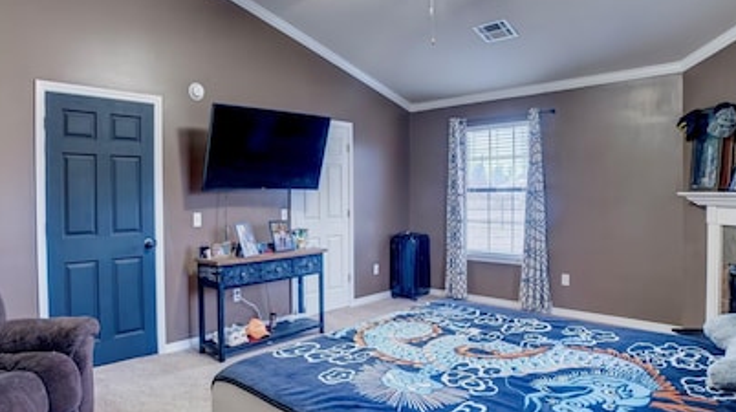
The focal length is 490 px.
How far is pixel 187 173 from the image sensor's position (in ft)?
13.2

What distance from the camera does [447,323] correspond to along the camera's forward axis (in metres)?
2.85

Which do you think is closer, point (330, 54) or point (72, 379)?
point (72, 379)

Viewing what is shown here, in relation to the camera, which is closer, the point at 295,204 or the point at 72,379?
the point at 72,379

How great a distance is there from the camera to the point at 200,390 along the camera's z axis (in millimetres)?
3186

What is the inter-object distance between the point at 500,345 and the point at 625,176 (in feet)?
11.3

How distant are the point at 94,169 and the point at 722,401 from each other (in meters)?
3.73

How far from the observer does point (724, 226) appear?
4.52 meters

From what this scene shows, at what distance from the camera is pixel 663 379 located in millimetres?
2110

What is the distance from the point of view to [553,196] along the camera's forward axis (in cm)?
562

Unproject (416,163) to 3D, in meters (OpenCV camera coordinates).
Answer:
(0.57, -0.55, 6.54)

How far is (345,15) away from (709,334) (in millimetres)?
3534

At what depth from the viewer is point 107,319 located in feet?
11.4

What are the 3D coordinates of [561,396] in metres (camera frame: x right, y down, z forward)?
(0.67, 0.69, 1.90)

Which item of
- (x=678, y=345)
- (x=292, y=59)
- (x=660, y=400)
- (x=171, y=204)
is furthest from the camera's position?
(x=292, y=59)

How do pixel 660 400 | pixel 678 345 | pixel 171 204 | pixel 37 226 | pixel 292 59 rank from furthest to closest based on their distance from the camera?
pixel 292 59
pixel 171 204
pixel 37 226
pixel 678 345
pixel 660 400

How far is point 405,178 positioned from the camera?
655 cm

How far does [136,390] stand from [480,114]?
471cm

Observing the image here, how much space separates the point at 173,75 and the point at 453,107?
352cm

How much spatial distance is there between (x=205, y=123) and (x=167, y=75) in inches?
20.5

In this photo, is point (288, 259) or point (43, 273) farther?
point (288, 259)

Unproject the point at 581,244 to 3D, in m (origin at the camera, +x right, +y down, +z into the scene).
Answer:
(2.14, 0.39, 5.48)

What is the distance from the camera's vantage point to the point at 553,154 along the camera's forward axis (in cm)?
560
